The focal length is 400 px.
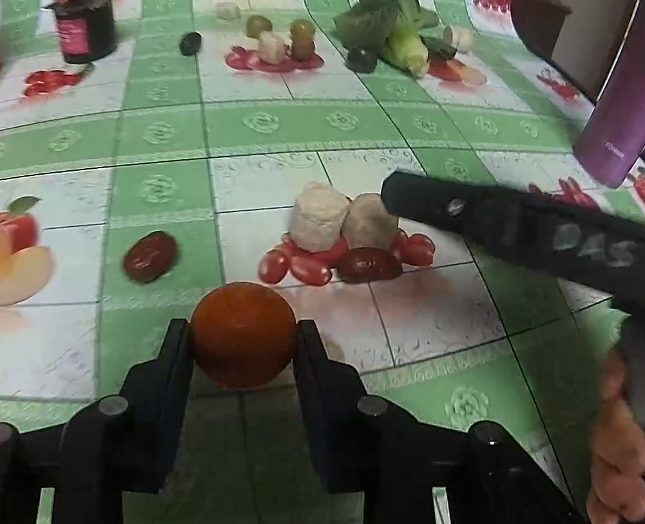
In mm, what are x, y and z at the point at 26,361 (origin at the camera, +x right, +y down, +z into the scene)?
(-124, 47, 133)

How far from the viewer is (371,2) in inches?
12.38

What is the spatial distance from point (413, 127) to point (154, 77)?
0.680 feet

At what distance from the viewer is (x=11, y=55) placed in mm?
279

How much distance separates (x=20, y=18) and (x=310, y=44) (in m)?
0.365

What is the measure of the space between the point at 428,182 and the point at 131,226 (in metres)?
0.143

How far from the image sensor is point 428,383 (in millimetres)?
167

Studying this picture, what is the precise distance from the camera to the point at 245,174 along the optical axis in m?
0.220

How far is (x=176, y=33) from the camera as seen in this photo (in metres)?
0.329

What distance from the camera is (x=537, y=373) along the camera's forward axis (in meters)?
0.178

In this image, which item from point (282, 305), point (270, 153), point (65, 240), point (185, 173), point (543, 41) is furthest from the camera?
point (543, 41)

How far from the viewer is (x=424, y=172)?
0.815 feet

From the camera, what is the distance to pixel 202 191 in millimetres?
207

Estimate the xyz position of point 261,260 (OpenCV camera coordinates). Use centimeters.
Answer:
(-2.9, -0.1, 18.8)

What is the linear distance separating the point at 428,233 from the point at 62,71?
32.6cm

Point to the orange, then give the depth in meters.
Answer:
[244, 335], 0.104 meters

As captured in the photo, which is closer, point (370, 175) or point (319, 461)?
point (319, 461)

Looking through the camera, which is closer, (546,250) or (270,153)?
(546,250)
